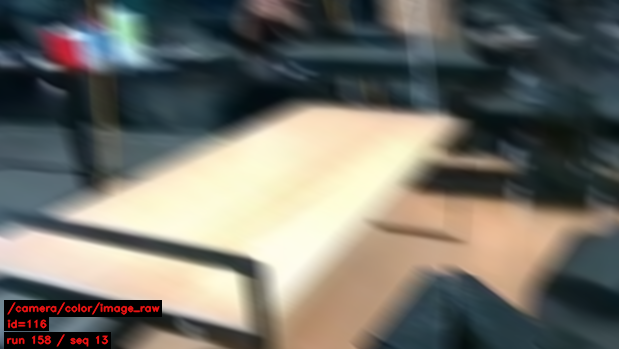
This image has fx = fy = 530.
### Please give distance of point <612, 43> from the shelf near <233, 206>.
0.375 metres.

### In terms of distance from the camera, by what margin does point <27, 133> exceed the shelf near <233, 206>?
4.159 metres.

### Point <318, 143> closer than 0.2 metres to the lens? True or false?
False.

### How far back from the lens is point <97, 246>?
0.330 metres.

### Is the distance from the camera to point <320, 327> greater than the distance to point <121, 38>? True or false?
False.

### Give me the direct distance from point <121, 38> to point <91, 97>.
0.550 metres.

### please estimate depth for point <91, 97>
2.820 metres.

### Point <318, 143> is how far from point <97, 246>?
0.228 metres.

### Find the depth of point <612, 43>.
0.463 metres.

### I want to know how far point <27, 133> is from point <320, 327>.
4.627 metres.

